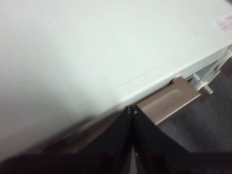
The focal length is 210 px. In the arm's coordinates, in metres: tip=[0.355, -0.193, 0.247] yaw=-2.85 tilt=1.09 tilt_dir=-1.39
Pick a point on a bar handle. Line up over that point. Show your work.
Bar handle: at (174, 97)
Where the gripper would land: (125, 140)
Error right in the picture ≈ 0.044 m
Error up in the picture ≈ 0.045 m
Picture right, in the arm's axes = (cos(yaw), sin(yaw)) = (cos(-2.85), sin(-2.85)) = (-0.958, -0.287)
Picture up, in the arm's axes = (-sin(yaw), cos(yaw)) = (0.287, -0.958)
Move = error right × picture right + error up × picture up = 0.044 × (-0.958, -0.287) + 0.045 × (0.287, -0.958) = (-0.029, -0.056) m
Target = tip + move = (0.355, -0.193) + (-0.029, -0.056) = (0.326, -0.249) m
Length of the move = √((-0.029)² + (-0.056)²) = 0.063 m
Already lined up (within 0.02 m)? 0.063 ≥ 0.02, so no
